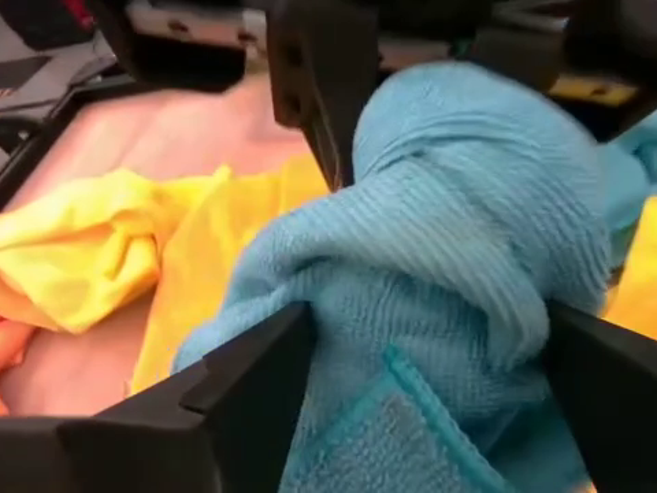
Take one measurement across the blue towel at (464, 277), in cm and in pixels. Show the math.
Actual size ~ 8.9 cm
Endpoints: (233, 277), (609, 277)
Size in pixels = 609 - 233 = 376 px
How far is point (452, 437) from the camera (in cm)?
9.5
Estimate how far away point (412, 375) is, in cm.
9.6
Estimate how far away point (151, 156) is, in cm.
48.8
